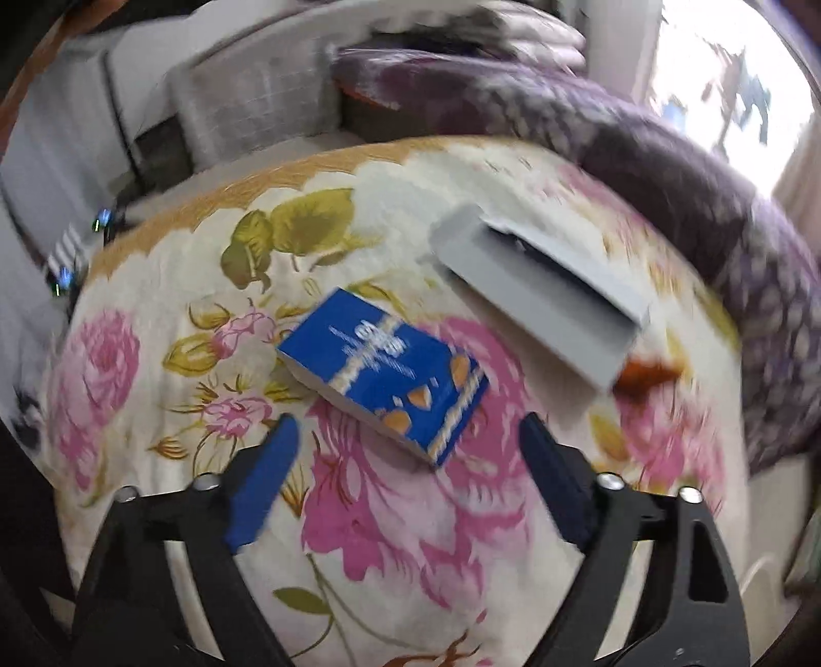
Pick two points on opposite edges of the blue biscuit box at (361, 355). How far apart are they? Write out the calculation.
True span ~ 10.1 cm
Edges: (303, 320), (468, 420)
Span in the image = sqrt((468 - 303)**2 + (420 - 320)**2) = 193 px
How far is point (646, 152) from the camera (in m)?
0.284
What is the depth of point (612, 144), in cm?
31.8
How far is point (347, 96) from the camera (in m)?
0.990
